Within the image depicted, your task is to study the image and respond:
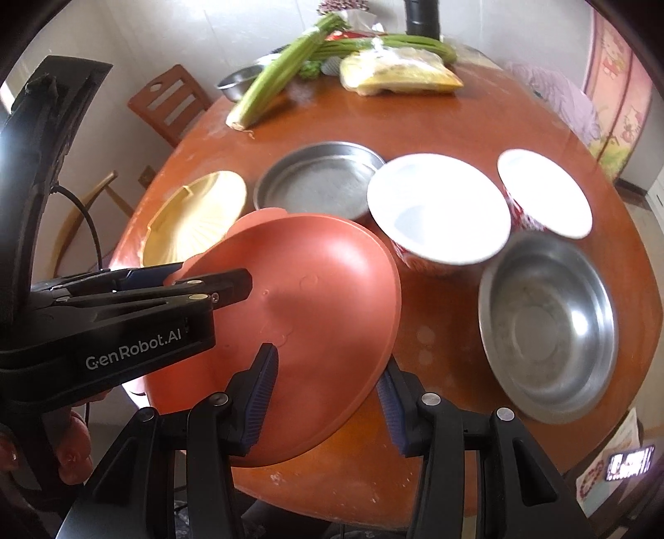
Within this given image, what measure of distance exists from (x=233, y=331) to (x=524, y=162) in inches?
11.76

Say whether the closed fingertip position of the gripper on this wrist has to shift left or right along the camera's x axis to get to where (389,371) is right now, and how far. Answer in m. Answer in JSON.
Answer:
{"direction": "right", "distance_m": 0.024}

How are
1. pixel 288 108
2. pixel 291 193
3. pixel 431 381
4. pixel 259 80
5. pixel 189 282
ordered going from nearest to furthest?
pixel 189 282 → pixel 431 381 → pixel 291 193 → pixel 259 80 → pixel 288 108

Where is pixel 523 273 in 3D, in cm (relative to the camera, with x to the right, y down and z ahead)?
(15.8, -0.9, 16.3)

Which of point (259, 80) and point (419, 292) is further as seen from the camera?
point (259, 80)

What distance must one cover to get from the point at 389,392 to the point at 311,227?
0.360 ft

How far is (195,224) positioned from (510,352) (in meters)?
0.34

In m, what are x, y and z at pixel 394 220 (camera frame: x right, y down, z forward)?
(0.057, -0.055, 0.212)

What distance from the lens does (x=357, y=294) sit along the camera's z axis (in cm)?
13.6

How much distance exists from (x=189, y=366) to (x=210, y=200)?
225 millimetres

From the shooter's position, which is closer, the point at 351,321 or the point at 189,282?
the point at 189,282

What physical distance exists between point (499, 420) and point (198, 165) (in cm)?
46.3

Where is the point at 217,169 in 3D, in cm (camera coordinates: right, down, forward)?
(-16.3, -17.0, 32.9)

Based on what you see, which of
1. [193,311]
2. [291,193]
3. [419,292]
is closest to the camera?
[193,311]

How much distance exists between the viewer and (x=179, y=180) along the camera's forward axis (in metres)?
0.34

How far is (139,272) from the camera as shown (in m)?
0.13

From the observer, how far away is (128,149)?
802mm

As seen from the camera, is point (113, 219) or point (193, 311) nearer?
point (193, 311)

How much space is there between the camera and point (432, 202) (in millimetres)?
215

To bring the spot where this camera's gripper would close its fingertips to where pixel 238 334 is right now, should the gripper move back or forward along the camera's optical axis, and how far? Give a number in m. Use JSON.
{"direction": "forward", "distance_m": 0.019}

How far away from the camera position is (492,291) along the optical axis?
144 mm

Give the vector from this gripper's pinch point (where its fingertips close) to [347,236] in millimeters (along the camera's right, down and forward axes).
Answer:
(11, -64, 19)

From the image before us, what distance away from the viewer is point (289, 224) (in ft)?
0.53

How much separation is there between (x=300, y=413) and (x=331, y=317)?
54 millimetres

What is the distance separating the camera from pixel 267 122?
14.48 inches

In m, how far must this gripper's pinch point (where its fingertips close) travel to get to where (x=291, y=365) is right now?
0.02

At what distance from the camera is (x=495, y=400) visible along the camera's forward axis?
14.5 cm
